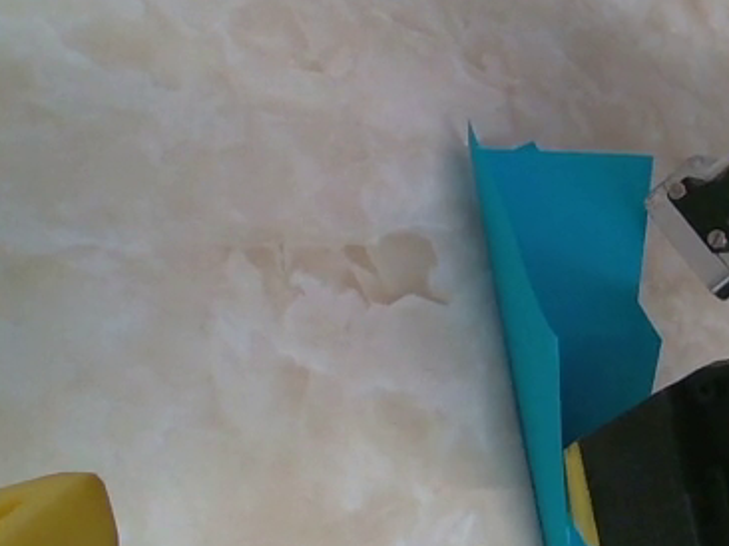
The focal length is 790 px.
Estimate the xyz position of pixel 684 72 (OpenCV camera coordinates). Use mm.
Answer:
(186, -117, 436)

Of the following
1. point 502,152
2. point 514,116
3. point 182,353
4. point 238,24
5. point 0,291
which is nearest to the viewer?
point 0,291

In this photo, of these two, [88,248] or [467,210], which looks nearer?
[88,248]

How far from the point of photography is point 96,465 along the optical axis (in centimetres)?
20.5

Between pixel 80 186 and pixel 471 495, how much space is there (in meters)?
0.158

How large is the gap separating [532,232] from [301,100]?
0.326 ft

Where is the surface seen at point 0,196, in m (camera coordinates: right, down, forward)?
(-0.092, -0.020, 0.208)

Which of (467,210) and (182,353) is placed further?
(467,210)

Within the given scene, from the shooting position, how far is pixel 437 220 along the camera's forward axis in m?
0.293

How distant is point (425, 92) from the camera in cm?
30.7

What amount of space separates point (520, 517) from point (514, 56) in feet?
0.646

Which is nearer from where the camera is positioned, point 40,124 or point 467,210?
point 40,124

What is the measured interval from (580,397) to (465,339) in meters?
0.049

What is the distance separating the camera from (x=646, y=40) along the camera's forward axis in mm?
420

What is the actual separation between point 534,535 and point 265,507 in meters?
0.107

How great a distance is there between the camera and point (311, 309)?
0.252 metres

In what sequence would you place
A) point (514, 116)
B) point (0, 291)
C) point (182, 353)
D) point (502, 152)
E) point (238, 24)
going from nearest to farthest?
1. point (0, 291)
2. point (182, 353)
3. point (238, 24)
4. point (502, 152)
5. point (514, 116)

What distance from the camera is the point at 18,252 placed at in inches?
8.16

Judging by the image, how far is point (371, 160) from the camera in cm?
28.2

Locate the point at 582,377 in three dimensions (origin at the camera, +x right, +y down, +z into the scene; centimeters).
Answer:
(8.2, 3.9, 28.9)

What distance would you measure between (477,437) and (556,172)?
4.13 inches

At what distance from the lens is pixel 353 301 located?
0.262 metres

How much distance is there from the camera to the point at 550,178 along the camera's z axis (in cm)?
29.8
